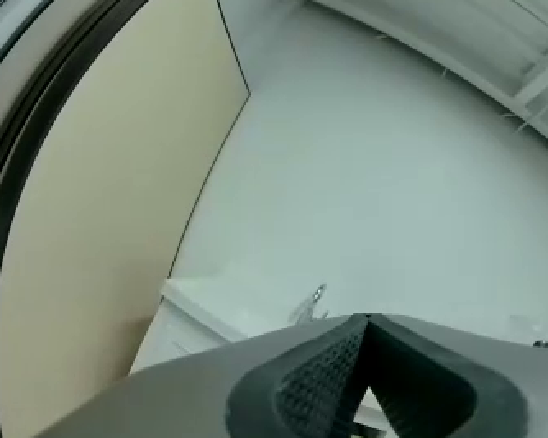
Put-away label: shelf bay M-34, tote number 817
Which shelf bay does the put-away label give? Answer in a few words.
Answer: Shelf bay M-34
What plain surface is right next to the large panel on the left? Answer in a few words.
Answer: A pale wall
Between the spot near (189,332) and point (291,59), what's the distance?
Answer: Somewhere around 5.7 feet.
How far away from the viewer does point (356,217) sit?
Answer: I'd say 4.5 feet.
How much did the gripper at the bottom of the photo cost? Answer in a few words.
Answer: Can't tell from the photo
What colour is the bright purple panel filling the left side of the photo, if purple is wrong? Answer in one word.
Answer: Beige
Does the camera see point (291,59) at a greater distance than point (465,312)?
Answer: Yes.
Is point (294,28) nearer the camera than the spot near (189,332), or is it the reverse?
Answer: Looks like the spot near (189,332).
